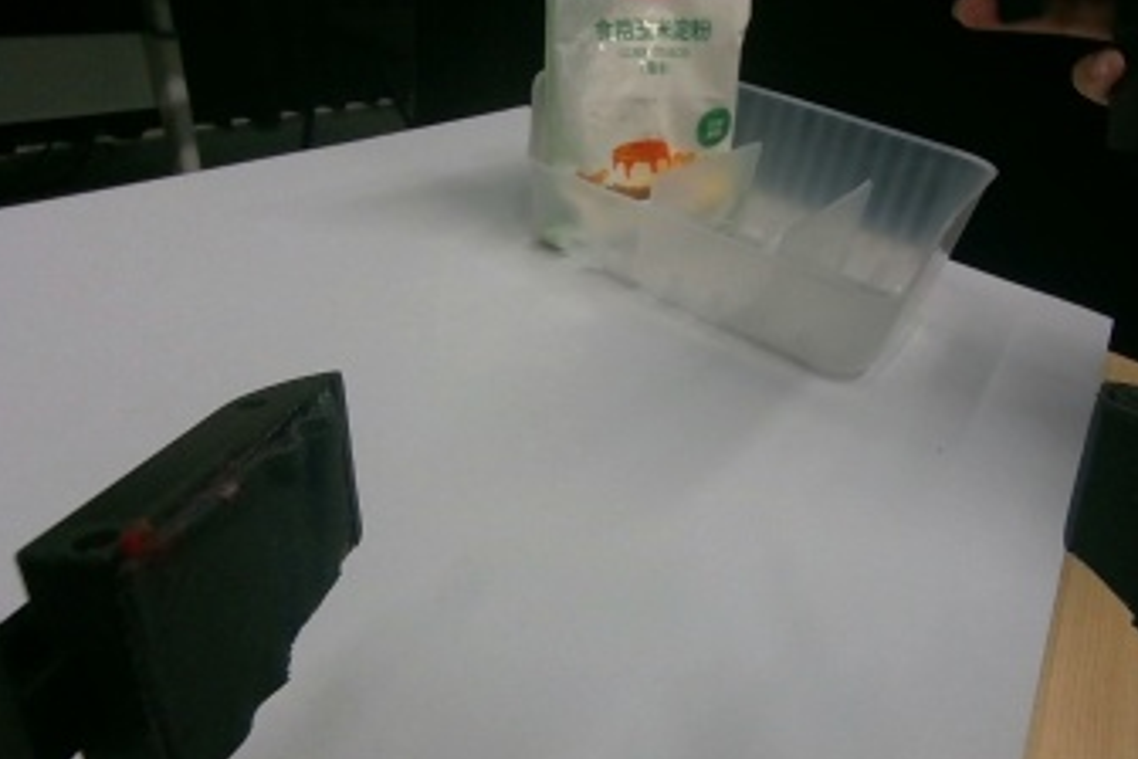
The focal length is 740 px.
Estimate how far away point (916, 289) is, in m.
0.347
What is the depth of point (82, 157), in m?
1.856
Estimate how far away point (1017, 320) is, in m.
0.462
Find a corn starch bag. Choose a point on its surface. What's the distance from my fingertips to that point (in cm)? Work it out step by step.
Where the fingertips would meet: pixel (706, 428), depth ≈ 11.4 cm
Corn starch bag: pixel (645, 28), depth ≈ 39.7 cm
Ahead = object depth - fingertip depth = 39.7 - 11.4 = 28.3 cm
Right of the fingertips ≈ -0.9 cm
Down from the fingertips ≈ -19.8 cm
Straight-line distance = sqrt(ahead^2 + right^2 + down^2) = sqrt(28.3^2 + (-0.9)^2 + (-19.8)^2) = 34.6 cm
